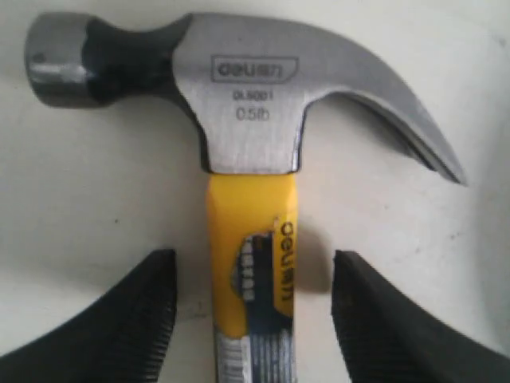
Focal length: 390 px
Query: Gripper-to-hammer at (245, 76) alignment offset, please.
Result: Left by 0.4 centimetres, then up by 6.1 centimetres.
Query: What's the z-distance of the hammer at (245, 76) from the camera?
Result: 8.9 centimetres.
